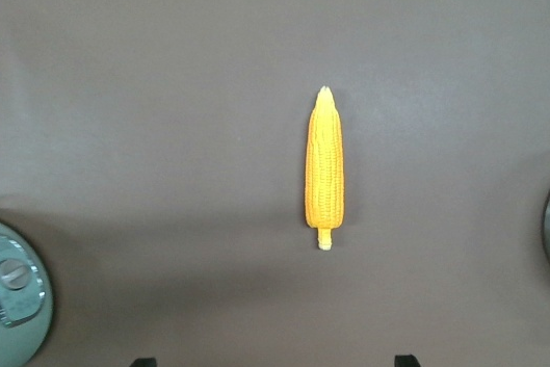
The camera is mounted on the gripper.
**Would the shiny knob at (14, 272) be cut away before the middle if you cropped the photo bit by bit from its right side?
A. yes B. no**
B

**Which border of the image, left or right, is farther from the shiny knob?
A. right B. left**
A

